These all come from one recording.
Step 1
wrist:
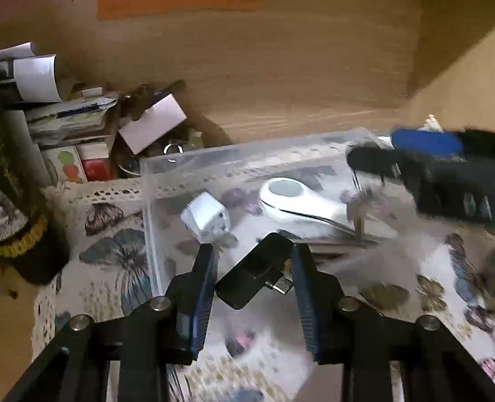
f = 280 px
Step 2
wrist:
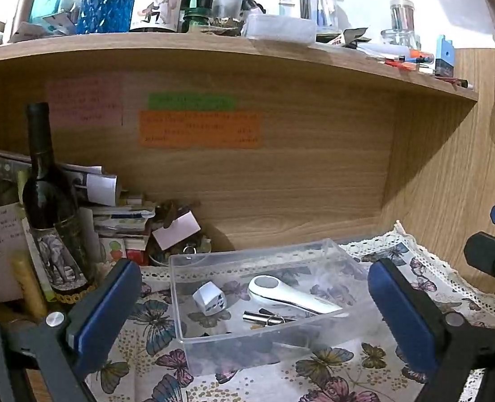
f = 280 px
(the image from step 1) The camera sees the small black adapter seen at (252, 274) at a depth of 12.6 centimetres.
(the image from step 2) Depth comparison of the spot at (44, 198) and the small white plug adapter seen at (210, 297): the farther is the small white plug adapter seen at (210, 297).
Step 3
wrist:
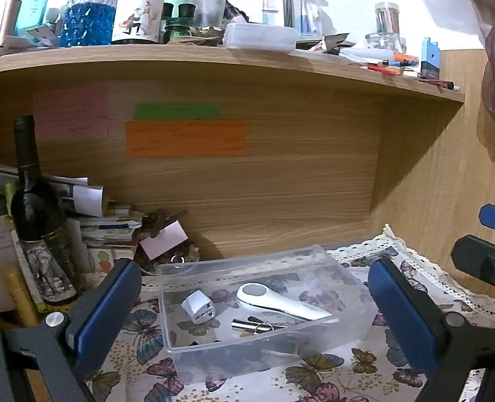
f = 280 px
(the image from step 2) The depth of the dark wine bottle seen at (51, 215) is 24.8 centimetres.
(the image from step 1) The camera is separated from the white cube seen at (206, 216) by 24.5 centimetres.
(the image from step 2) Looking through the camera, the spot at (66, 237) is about 26.3 centimetres away.
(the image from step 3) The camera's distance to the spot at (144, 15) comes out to 21.0 centimetres.
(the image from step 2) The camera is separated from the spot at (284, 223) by 55.6 centimetres.
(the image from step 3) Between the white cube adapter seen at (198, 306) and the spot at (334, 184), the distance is 37.7 centimetres.
